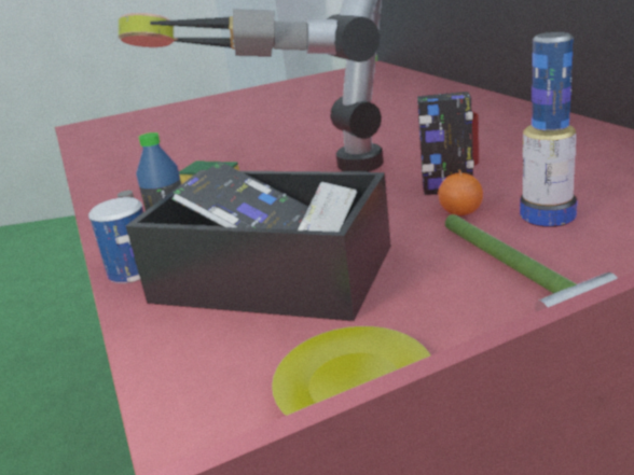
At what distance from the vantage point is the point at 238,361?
29.35 inches

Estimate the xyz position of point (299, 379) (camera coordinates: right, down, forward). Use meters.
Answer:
(-0.019, 0.153, 0.687)

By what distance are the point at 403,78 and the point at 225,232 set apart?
1.300 m

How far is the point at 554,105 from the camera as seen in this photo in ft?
2.850

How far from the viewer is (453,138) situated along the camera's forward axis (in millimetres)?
1051

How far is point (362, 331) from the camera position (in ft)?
2.439

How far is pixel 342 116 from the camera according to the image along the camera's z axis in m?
1.209

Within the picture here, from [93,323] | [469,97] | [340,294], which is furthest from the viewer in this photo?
[93,323]

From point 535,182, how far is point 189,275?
0.513 metres

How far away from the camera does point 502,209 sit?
1.015 meters

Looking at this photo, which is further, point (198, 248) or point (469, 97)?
point (469, 97)

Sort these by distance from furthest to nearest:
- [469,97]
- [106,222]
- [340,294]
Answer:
[469,97], [106,222], [340,294]

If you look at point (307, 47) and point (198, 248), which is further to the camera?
point (307, 47)

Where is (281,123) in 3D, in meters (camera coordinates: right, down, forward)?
(-0.090, -0.296, 1.630)

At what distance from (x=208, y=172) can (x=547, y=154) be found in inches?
19.07

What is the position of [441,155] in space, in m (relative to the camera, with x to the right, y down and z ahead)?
(0.213, -0.140, 1.067)

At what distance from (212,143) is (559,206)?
887 millimetres

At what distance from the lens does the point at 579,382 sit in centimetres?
60.1

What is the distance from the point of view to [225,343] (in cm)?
78.2

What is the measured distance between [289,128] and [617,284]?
43.17 inches

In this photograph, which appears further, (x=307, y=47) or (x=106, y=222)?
(x=307, y=47)

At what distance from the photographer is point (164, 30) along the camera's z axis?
3.232 ft

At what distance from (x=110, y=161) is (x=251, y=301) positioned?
0.836m
